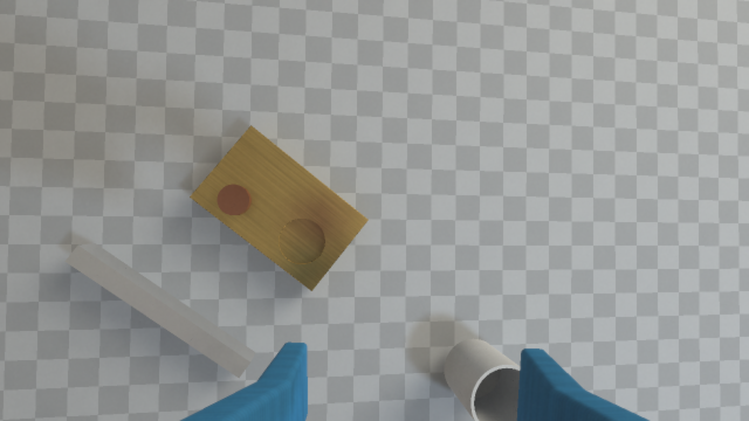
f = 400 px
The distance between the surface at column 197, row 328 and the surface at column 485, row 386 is 20.0 cm.
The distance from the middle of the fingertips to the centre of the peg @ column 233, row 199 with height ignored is 10.0 cm.
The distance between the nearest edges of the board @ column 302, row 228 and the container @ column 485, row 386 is 10.7 cm.
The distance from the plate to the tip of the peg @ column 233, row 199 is 0.8 cm.
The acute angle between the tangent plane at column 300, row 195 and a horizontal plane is 0 deg.
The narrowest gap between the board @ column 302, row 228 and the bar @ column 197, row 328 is 5.7 cm.
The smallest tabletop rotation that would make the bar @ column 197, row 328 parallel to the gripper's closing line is 35 deg.
